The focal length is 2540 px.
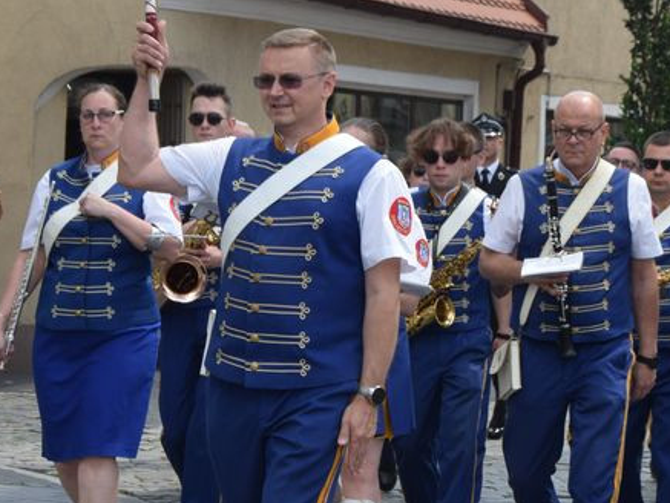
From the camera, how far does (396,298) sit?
708 cm

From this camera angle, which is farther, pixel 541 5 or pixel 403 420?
pixel 541 5

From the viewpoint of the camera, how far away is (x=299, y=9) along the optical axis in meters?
24.1

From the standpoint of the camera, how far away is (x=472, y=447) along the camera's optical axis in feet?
34.9

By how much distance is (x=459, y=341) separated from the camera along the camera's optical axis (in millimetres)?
10886

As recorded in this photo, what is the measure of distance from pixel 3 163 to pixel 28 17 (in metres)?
1.29

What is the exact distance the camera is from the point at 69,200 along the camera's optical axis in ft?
31.8

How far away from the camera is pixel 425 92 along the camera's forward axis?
26364mm

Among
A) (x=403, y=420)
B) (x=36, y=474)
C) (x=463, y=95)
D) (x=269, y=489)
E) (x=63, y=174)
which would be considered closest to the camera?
(x=269, y=489)

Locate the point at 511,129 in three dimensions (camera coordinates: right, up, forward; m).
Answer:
(1.95, 1.35, 28.06)

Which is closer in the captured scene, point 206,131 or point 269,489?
point 269,489

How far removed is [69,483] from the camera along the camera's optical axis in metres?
9.81

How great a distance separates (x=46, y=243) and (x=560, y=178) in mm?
1962

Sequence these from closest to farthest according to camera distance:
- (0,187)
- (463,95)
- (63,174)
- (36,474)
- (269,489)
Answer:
1. (269,489)
2. (63,174)
3. (36,474)
4. (0,187)
5. (463,95)

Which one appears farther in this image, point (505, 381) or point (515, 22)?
point (515, 22)

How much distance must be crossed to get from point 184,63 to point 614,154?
10.6 meters

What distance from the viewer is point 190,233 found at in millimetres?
10700

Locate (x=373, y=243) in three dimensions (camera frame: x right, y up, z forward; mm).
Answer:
(106, 23, 7033)

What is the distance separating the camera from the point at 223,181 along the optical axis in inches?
286

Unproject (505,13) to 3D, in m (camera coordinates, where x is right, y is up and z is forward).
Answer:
(1.85, 2.59, 27.50)

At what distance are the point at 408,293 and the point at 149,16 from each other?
4.04ft

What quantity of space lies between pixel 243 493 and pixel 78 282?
2550 millimetres

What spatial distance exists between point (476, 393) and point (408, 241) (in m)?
3.76
